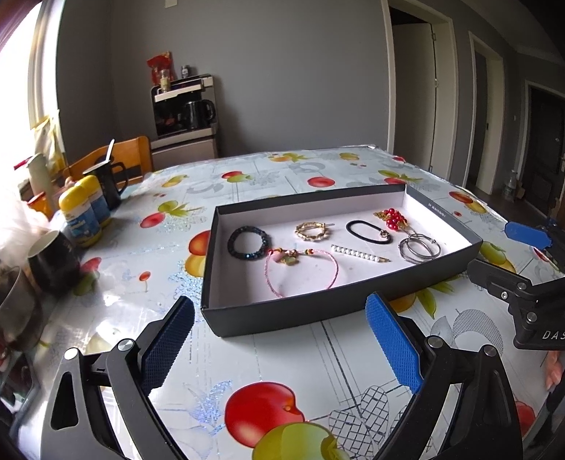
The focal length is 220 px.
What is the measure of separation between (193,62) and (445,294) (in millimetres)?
1578

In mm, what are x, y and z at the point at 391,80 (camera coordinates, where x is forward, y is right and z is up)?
(1281, 829, 1149)

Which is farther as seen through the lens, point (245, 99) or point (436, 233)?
point (245, 99)

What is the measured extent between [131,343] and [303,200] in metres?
0.27

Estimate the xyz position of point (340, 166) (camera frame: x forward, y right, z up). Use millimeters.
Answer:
(523, 143, 156)

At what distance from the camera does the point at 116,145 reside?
23.18 inches

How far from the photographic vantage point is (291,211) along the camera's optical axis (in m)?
0.30

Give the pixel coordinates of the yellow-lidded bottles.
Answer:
(85, 213)

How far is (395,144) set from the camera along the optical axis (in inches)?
73.39

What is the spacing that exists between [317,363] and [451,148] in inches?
97.32

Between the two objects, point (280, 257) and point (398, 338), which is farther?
point (280, 257)

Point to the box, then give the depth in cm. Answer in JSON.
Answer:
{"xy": [437, 210], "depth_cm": 25.1}

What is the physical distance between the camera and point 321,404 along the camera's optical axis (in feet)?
0.38

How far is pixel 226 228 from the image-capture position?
0.963 ft

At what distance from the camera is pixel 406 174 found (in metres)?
0.47

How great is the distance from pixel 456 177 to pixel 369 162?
220.0cm

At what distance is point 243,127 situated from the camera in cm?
133.9

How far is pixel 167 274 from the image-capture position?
23.6 cm

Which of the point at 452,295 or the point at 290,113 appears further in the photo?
the point at 290,113
